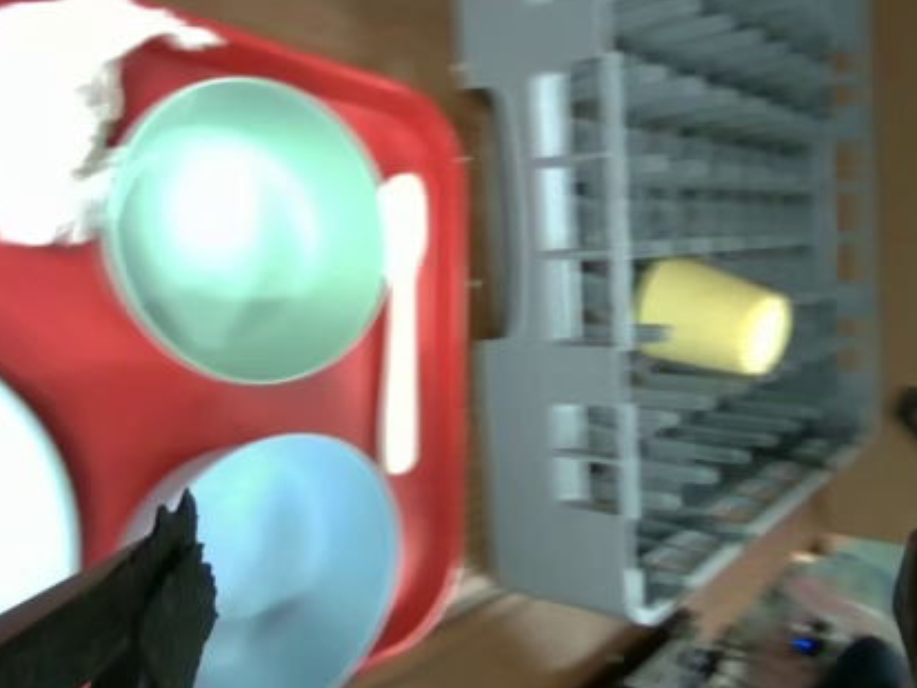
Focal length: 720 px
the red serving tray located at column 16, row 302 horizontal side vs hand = Left.
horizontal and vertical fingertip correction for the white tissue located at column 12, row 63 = Left: 174 millimetres, up: 43 millimetres.
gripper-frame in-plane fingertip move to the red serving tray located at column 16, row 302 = Left: 193 millimetres, down: 37 millimetres.
